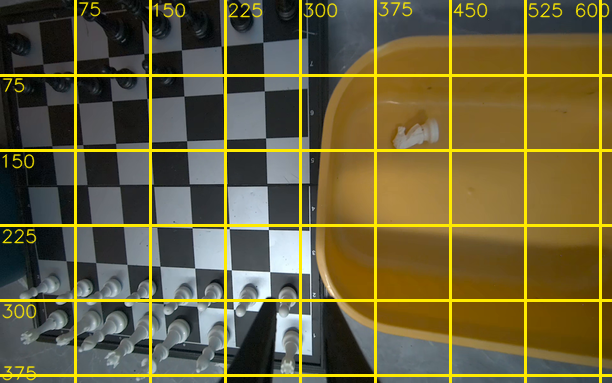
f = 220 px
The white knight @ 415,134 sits 148 mm from the gripper's fingertips.
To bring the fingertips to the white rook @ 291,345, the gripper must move 5 mm left, 108 mm down and 44 mm forward.
